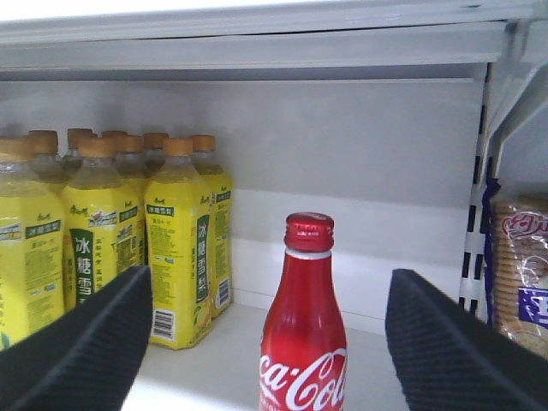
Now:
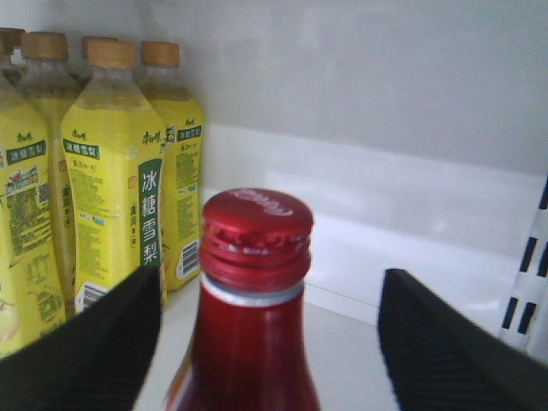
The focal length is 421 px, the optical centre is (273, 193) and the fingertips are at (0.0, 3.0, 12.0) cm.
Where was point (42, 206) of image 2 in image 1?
[133, 252]
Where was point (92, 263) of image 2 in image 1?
[163, 293]
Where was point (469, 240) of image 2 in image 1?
[427, 258]
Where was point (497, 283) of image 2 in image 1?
[449, 288]
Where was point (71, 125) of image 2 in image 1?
[153, 195]
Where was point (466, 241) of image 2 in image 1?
[425, 259]
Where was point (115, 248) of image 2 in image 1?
[181, 279]
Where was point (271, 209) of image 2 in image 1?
[316, 217]
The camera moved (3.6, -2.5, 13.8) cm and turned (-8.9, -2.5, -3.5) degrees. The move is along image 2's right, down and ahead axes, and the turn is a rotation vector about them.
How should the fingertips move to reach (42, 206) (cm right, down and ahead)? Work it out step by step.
In image 1: (133, 252)
Lens distortion: small
With the camera's turn undone = (133, 252) rotated by (8.9, 2.5, 3.5) degrees = (153, 178)
Parallax in x = 153 - 42 = 111 px
Pixels from centre = 153 - 273 = -120 px
Depth = (focal length · move right - pixels from centre · move ahead) / parallax = (421 · 3.6 - (-120) · 13.8) / 111 = (1515.6 - (-1656)) / 111 = 3171.6 / 111 = 28.6 cm
Right of the camera ≈ -15.5 cm
Down from the camera ≈ 0.9 cm
Offset = (right, down, depth) - fingertips = (-15.5, 0.9, 28.6) - (0.0, 3.0, 12.0) = (-15.5, -2.1, 16.6) cm
Would the fingertips close on that exact spot? no
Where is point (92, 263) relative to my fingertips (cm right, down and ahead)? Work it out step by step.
In image 1: (163, 293)
Lens distortion: small
With the camera's turn undone = (163, 293) rotated by (8.9, 2.5, 3.5) degrees = (181, 219)
Parallax in x = 181 - 92 = 89 px
Pixels from centre = 181 - 273 = -92 px
Depth = (focal length · move right - pixels from centre · move ahead) / parallax = (421 · 3.6 - (-92) · 13.8) / 89 = (1515.6 - (-1269.6)) / 89 = 2785.2 / 89 = 31.3 cm
Right of the camera ≈ -13.3 cm
Down from the camera ≈ 5.2 cm
Offset = (right, down, depth) - fingertips = (-13.3, 5.2, 31.3) - (0.0, 3.0, 12.0) = (-13.3, 2.2, 19.3) cm
Would the fingertips close on that exact spot? no
